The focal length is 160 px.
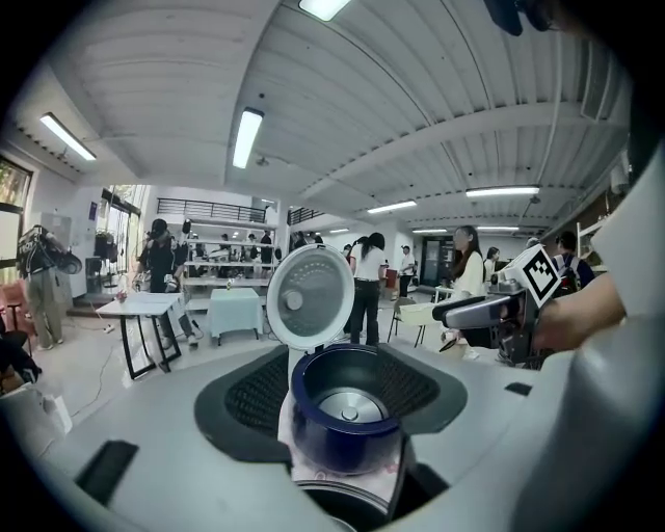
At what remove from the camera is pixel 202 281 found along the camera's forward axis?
2560 mm

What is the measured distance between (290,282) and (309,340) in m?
0.161

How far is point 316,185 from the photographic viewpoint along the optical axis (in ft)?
10.610

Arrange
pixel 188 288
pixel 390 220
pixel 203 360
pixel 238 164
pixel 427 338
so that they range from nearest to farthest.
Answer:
pixel 203 360 < pixel 238 164 < pixel 427 338 < pixel 188 288 < pixel 390 220

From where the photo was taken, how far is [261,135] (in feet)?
5.611

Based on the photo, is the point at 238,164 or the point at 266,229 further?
the point at 266,229

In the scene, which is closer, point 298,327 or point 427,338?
point 298,327

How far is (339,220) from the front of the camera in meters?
4.727

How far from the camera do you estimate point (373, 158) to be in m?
2.045

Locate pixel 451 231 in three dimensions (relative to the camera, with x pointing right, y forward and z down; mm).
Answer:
(3813, 4217, -1199)

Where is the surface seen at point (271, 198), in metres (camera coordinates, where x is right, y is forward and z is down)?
(-1.442, 3.531, -1.710)

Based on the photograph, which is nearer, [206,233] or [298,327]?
[298,327]

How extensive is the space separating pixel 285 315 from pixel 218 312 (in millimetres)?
1894

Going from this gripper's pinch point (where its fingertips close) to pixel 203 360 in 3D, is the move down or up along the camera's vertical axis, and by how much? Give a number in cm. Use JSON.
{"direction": "down", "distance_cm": 97.9}

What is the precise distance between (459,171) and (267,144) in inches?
125.12

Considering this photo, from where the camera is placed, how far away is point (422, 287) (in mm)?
4722

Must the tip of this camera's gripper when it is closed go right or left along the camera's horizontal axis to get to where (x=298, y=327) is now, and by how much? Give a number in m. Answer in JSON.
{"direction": "left", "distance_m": 0.086}

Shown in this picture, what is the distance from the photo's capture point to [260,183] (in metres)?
3.171

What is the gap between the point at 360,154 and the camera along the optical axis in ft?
7.065

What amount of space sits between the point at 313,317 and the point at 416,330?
2917 millimetres

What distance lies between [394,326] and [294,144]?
3.510 m

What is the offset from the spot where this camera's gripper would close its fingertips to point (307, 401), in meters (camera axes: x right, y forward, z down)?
(-0.049, 0.115, 0.177)

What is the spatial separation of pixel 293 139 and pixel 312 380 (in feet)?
8.730

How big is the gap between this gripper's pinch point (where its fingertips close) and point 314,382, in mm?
315

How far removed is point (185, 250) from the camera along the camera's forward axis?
224.3 cm

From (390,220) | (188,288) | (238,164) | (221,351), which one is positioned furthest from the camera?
(390,220)

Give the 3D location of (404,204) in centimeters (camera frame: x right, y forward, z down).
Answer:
(154.0, 298.3, -135.6)
